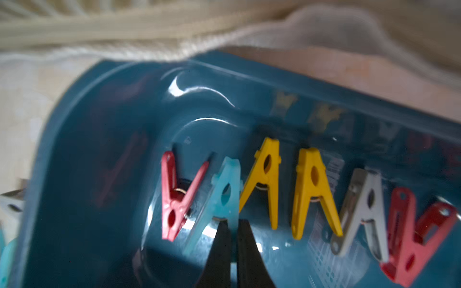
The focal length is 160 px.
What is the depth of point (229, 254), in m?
0.07
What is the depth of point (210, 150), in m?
0.12
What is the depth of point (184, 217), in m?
0.11
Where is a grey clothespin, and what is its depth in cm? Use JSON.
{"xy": [362, 209], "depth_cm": 10.3}
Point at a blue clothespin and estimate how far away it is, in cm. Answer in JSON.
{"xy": [221, 204], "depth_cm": 8.5}
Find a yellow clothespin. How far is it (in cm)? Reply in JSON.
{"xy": [263, 173], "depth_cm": 10.7}
